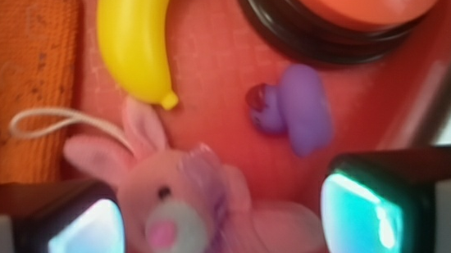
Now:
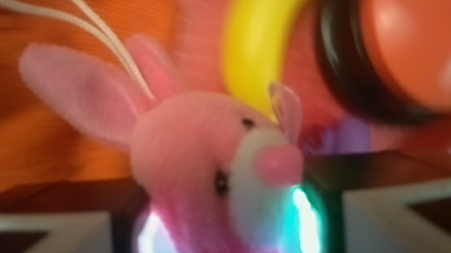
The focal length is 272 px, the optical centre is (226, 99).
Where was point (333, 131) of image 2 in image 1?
[275, 86]
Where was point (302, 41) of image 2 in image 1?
[227, 0]
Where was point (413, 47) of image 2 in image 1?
out of view
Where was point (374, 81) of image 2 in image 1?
[309, 20]
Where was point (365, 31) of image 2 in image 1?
out of view
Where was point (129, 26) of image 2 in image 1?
[22, 30]
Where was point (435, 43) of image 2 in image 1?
out of view
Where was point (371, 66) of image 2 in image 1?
[299, 3]
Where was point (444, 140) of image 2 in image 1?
[417, 71]
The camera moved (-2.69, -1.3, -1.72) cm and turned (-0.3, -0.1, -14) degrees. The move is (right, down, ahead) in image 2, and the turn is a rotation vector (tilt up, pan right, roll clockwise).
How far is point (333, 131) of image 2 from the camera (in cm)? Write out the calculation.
Match in image 1: (275, 86)
Lens distortion: small
Corrected for the turn = (275, 86) rotated by (0.3, 0.1, 14) degrees = (277, 97)
Shift in x = 277 - 333 = -56 px
Pixels from centre = 277 - 226 = 51 px
Depth = (focal length · move right - pixels from centre · move ahead) / shift = (272 · (-2.69) - 51 · (-1.72)) / (-56) = (-731.68 - (-87.72)) / (-56) = -643.96 / (-56) = 11.5 cm
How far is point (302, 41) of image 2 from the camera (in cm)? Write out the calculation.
Match in image 1: (227, 0)
Lens distortion: small
Corrected for the turn = (227, 0) rotated by (0.3, 0.1, 14) degrees = (252, 2)
Shift in x = 252 - 302 = -50 px
Pixels from centre = 252 - 226 = 26 px
Depth = (focal length · move right - pixels from centre · move ahead) / shift = (272 · (-2.69) - 26 · (-1.72)) / (-50) = (-731.68 - (-44.72)) / (-50) = -686.96 / (-50) = 13.7 cm
